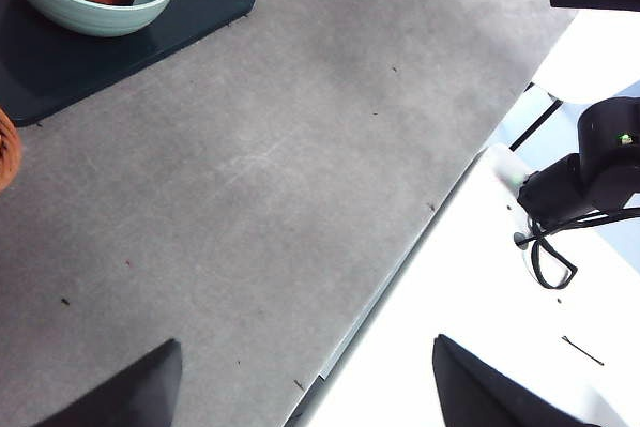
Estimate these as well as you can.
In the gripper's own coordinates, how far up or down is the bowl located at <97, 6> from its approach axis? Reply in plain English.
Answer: Move 9.8cm up.
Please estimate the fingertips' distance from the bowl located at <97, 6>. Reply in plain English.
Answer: Around 29.1cm, I'd say.
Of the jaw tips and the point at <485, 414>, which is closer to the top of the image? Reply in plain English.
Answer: The jaw tips are closer to the top edge than the point at <485, 414>.
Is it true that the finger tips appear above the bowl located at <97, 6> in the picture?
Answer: No.
